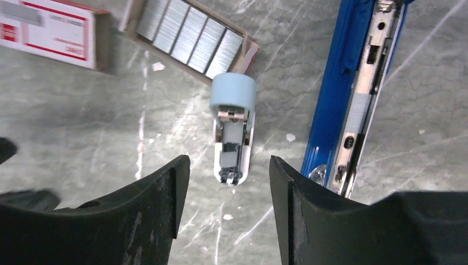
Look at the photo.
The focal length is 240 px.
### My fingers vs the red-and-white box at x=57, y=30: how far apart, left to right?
11.2 cm left, more or less.

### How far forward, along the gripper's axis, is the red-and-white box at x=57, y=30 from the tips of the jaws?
6.7 cm from the fingertips.

